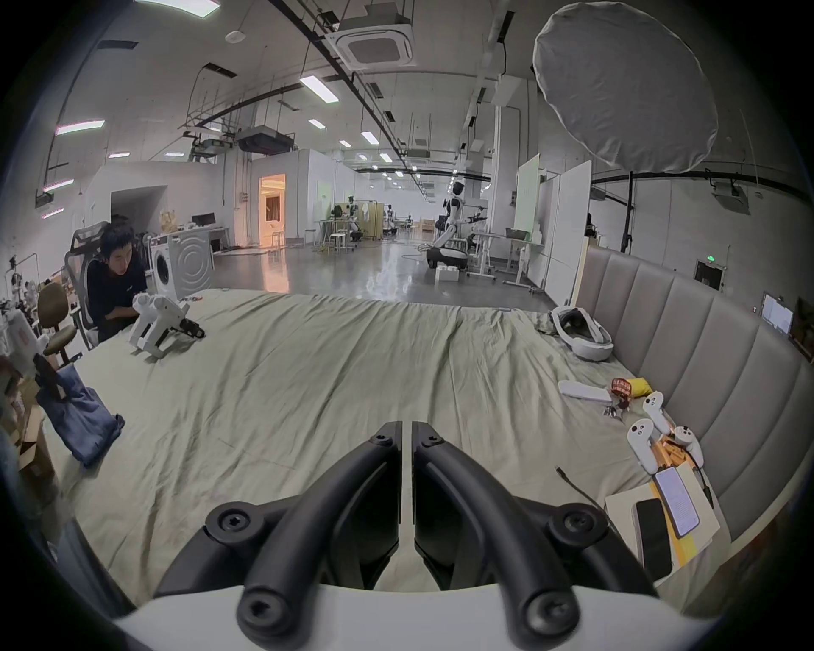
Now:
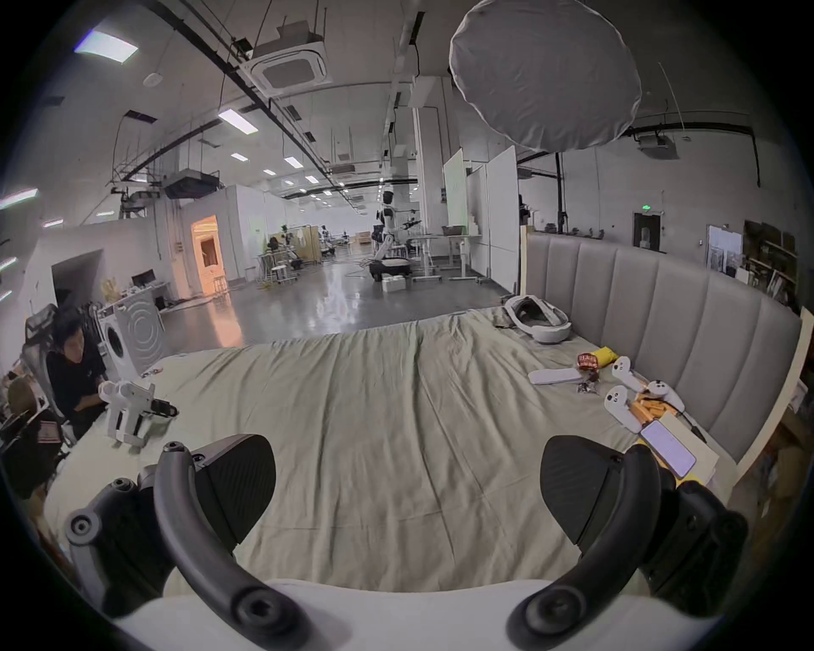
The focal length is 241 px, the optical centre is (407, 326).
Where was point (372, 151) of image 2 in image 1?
[450, 141]
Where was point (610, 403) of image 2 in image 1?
[633, 434]
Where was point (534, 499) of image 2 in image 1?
hidden
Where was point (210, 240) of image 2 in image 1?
[276, 197]
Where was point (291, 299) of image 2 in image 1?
[344, 266]
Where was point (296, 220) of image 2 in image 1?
[364, 194]
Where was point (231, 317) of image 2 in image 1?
[282, 271]
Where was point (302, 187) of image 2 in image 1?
[374, 164]
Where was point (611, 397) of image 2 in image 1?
[635, 428]
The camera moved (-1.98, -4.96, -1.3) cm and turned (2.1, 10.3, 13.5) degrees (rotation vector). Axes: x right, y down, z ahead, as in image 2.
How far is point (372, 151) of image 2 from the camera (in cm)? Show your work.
In image 1: (450, 141)
Lens distortion: too large to triangulate
Depth ≈ 602.6 cm
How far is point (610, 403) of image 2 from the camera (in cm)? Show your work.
In image 1: (633, 434)
Lens distortion: too large to triangulate
Depth ≈ 41.5 cm
